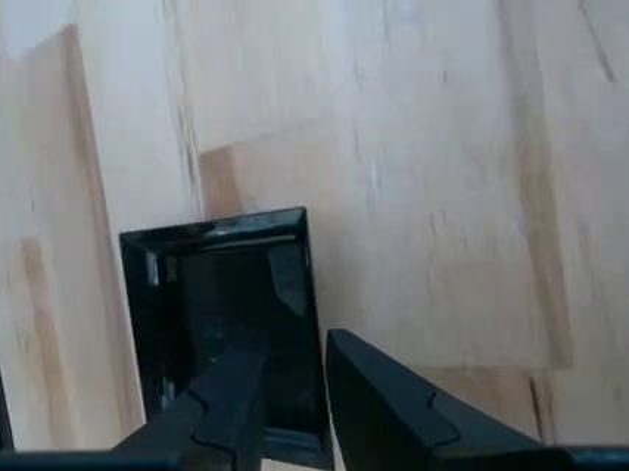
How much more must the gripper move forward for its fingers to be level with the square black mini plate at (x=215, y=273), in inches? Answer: That'd be 1.0 inches.
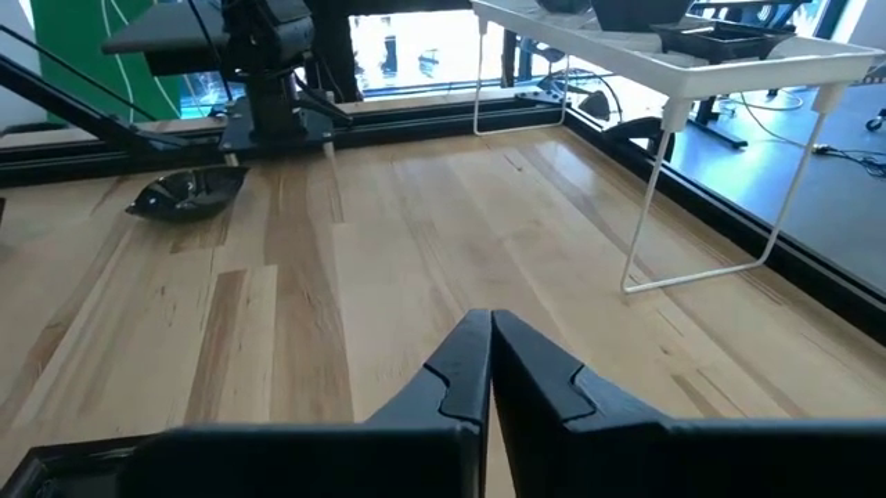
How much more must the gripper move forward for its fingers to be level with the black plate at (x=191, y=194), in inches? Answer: That'd be 12.0 inches.
